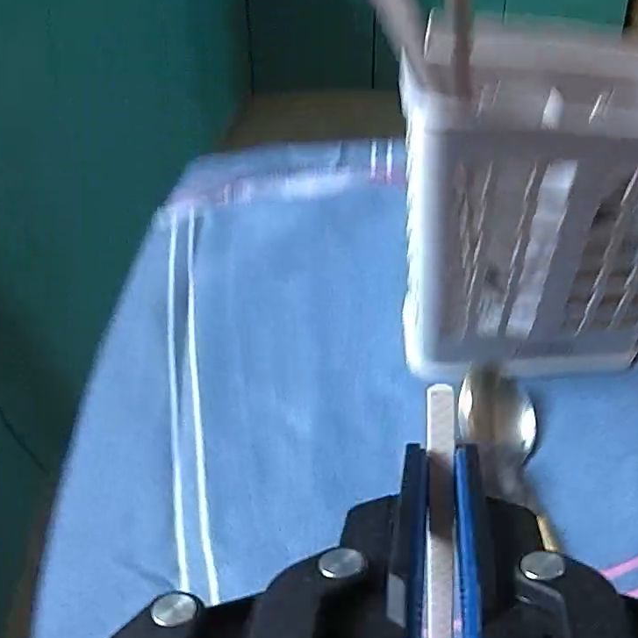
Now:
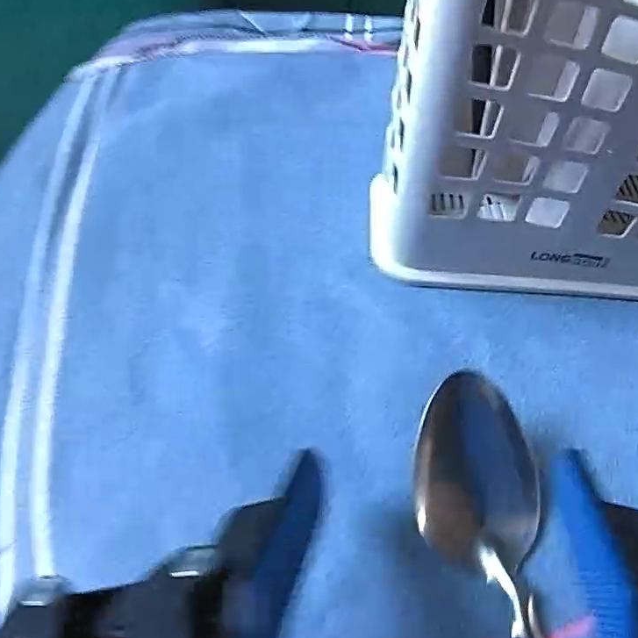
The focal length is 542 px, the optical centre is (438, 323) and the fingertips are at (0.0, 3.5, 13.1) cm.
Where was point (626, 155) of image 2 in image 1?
[565, 284]
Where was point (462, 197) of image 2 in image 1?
[461, 324]
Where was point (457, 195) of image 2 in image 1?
[457, 324]
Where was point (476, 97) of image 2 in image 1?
[457, 270]
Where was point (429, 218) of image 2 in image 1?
[441, 340]
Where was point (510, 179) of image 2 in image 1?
[490, 312]
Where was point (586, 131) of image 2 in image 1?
[534, 274]
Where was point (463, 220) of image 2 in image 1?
[464, 338]
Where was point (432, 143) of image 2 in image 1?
[433, 300]
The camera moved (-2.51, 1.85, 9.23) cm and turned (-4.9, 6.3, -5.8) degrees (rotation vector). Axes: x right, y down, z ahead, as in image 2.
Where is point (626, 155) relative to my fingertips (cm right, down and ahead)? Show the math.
Same point in image 1: (565, 284)
Lens distortion: significant, but it mostly cancels in the depth
Corrected for the turn = (565, 284) rotated by (4.9, -6.3, 5.8) degrees = (510, 248)
Disparity in x = 510 − 626 = -116 px
Pixels from centre = 510 − 438 = 72 px
Depth = (focal length × move right − pixels from centre × move ahead) ÷ disparity = (542 × (-2.51) − 72 × 9.23) ÷ (-116) = (-1360.42 − 664.56) ÷ (-116) = -2024.98 ÷ (-116) = 17.5 cm
Right of the camera ≈ 6.5 cm
Down from the camera ≈ -5.8 cm
Offset = (right, down, depth) − fingertips = (6.5, -5.8, 17.5) − (0.0, 3.5, 13.1) = (6.5, -9.3, 4.4) cm
Between the fingers? no
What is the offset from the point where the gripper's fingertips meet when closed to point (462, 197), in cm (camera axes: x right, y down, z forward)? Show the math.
Same point in image 1: (461, 324)
Lens distortion: small
Corrected for the turn = (461, 324) rotated by (4.9, -6.3, 5.8) degrees = (404, 277)
Disparity in y = 277 − 197 = 80 px
Pixels from centre = 277 − 323 = -46 px
Depth = (focal length × move down − pixels from centre × move ahead) ÷ disparity = (542 × 1.85 − (-46) × 9.23) ÷ 80 = (1002.7 − (-424.58)) ÷ 80 = 1427.28 ÷ 80 = 17.8 cm
Right of the camera = (x − centre x) × depth ÷ focal length = (462 − 438) × 17.8 ÷ 542 = 0.8 cm
Down from the camera = (y − centre y) × depth ÷ focal length = (197 − 323) × 17.8 ÷ 542 = -4.1 cm
Offset = (right, down, depth) − fingertips = (0.8, -4.1, 17.8) − (0.0, 3.5, 13.1) = (0.8, -7.6, 4.7) cm
Between the fingers? no
